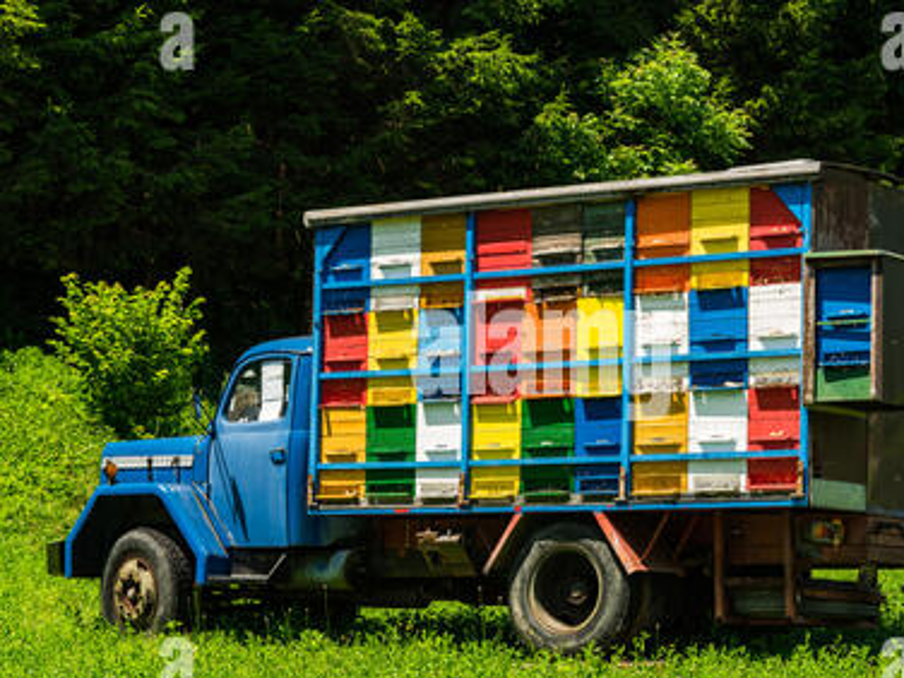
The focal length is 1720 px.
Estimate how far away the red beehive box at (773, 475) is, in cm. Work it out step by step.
Opposite edges: (747, 475), (799, 475)
Real size ≈ 38.4 cm
Size in the image = 799 − 747 = 52 px
Distance = focal length × real size / size in the image = 1720 × 38.4 / 52 = 1270.2 cm
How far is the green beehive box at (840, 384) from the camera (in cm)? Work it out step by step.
Opposite edges: (816, 384), (872, 383)
Real size ≈ 40.2 cm
Size in the image = √((872 − 816)² + (384 − 383)²) = 56 px
Distance = focal length × real size / size in the image = 1720 × 40.2 / 56 = 1234.7 cm
